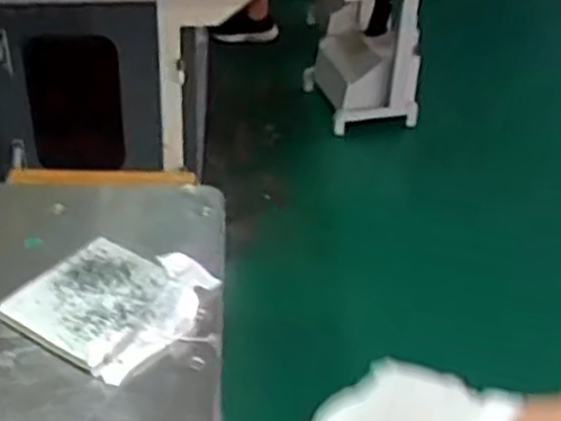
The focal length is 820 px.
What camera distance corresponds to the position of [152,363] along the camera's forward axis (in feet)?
2.465

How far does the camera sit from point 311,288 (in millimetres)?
2167

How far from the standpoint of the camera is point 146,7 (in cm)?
189.7

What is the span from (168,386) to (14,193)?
378 mm

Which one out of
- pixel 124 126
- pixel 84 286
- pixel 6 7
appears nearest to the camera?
pixel 84 286

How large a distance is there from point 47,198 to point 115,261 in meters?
0.172

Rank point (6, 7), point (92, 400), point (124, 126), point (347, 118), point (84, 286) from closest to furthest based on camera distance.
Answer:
point (92, 400) → point (84, 286) → point (6, 7) → point (124, 126) → point (347, 118)

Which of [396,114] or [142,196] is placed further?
[396,114]

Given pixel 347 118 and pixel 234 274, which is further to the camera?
pixel 347 118

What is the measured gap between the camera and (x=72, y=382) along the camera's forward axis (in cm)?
72.0

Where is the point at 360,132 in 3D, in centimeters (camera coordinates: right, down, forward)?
(25.6, -25.2, 279.1)

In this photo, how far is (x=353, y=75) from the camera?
2723 mm

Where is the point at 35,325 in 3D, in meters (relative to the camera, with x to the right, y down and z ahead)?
(-0.233, 0.109, 0.757)

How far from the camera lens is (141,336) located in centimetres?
76.4

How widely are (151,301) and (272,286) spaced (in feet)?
4.139

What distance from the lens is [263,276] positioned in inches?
80.84

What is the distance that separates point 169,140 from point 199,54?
78.4 cm

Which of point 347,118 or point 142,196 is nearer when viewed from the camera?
point 142,196

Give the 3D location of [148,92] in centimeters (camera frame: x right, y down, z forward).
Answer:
(-32.2, -28.6, 201.9)

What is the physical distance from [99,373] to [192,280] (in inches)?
5.96

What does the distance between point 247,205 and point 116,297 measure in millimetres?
1424

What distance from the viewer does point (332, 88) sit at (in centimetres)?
285.5

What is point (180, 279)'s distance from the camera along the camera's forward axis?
0.830 meters
